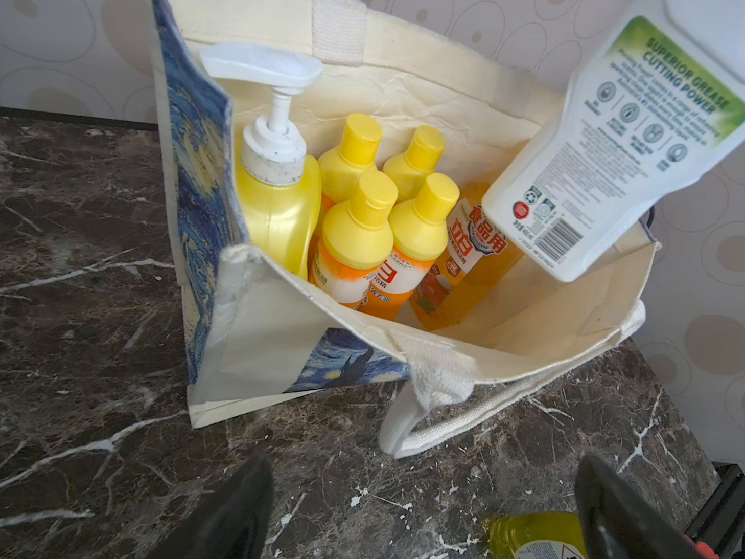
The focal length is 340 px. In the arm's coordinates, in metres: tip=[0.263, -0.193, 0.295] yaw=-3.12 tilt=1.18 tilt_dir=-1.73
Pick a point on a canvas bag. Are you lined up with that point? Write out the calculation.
Canvas bag: pixel (490, 115)
Where the gripper would land if lowered vertically: (287, 542)
Offset right in the image ≈ 0.074 m
Offset up in the image ≈ 0.280 m
Image right, in the arm's axes = (cos(yaw), sin(yaw)) = (cos(-3.12), sin(-3.12)) = (-1.000, -0.022)
Image up, in the arm's axes = (-sin(yaw), cos(yaw)) = (0.022, -1.000)
Move = offset right · image right + offset up · image up = 0.074 · (-1.000, -0.022) + 0.280 · (0.022, -1.000) = (-0.068, -0.282) m
New position = tip + move = (0.263, -0.193) + (-0.068, -0.282) = (0.195, -0.475) m
Distance to move = √((-0.068)² + (-0.282)²) = 0.290 m
Lined up (within 0.02 m)? 0.290 ≥ 0.02, so no
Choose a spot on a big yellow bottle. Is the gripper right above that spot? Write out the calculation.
Big yellow bottle: pixel (419, 215)
Where the gripper would land if lowered vertically: (287, 542)
Offset right in the image ≈ 0.026 m
Offset up in the image ≈ 0.181 m
Image right, in the arm's axes = (cos(yaw), sin(yaw)) = (cos(-3.12), sin(-3.12)) = (-1.000, -0.022)
Image up, in the arm's axes = (-sin(yaw), cos(yaw)) = (0.022, -1.000)
Move = offset right · image right + offset up · image up = 0.026 · (-1.000, -0.022) + 0.181 · (0.022, -1.000) = (-0.022, -0.182) m
New position = tip + move = (0.263, -0.193) + (-0.022, -0.182) = (0.241, -0.375) m
Distance to move = √((-0.022)² + (-0.182)²) = 0.183 m
Lined up (within 0.02 m)? 0.183 ≥ 0.02, so no
